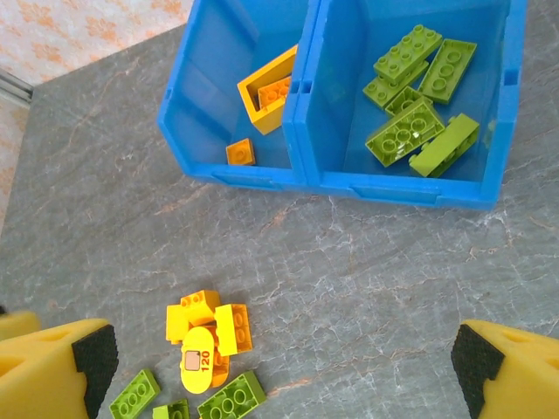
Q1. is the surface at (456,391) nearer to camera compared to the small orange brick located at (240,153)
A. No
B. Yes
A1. B. Yes

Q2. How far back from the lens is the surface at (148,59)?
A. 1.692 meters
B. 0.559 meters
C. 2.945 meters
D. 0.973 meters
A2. B. 0.559 meters

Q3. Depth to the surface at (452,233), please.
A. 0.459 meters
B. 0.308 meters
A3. B. 0.308 meters

